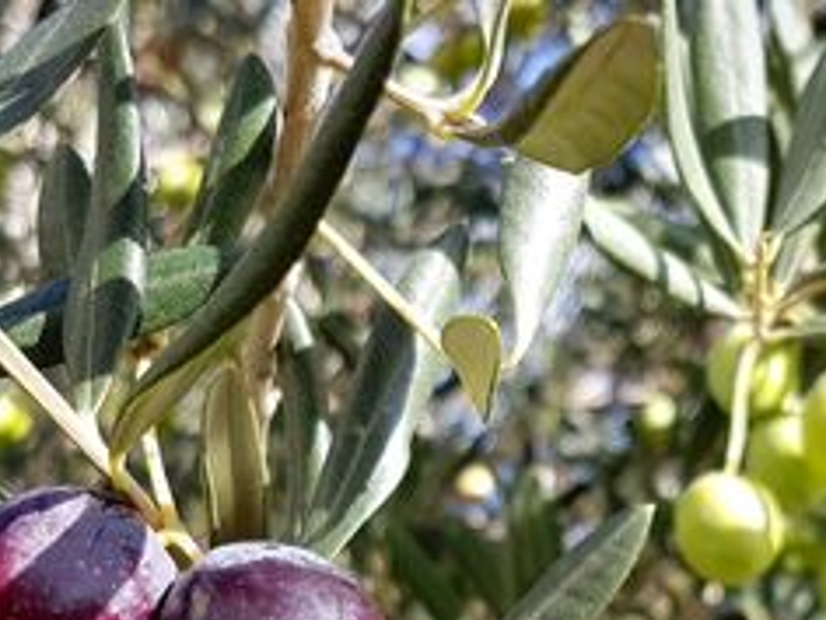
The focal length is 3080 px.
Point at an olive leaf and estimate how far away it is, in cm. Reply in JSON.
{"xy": [110, 232], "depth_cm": 27.5}
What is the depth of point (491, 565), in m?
0.454
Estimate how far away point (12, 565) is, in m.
0.250
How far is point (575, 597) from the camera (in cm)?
28.0
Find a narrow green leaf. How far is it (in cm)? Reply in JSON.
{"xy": [26, 331], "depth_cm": 27.8}
